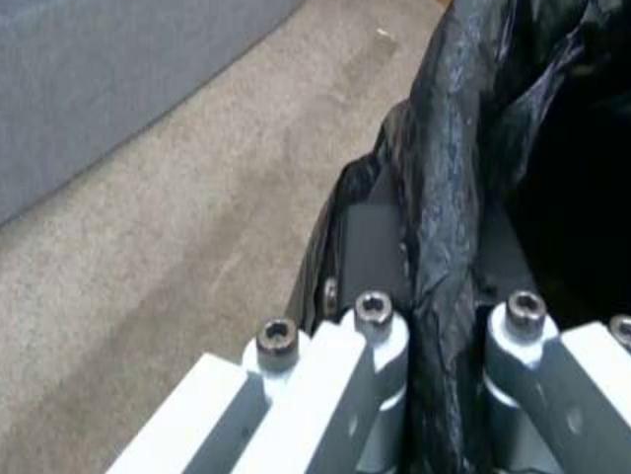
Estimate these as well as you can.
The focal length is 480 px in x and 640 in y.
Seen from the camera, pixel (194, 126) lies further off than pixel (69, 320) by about 16.2 centimetres.
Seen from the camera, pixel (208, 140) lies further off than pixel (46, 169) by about 11.8 centimetres.
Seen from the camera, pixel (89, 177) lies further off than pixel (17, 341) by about 10.5 centimetres.
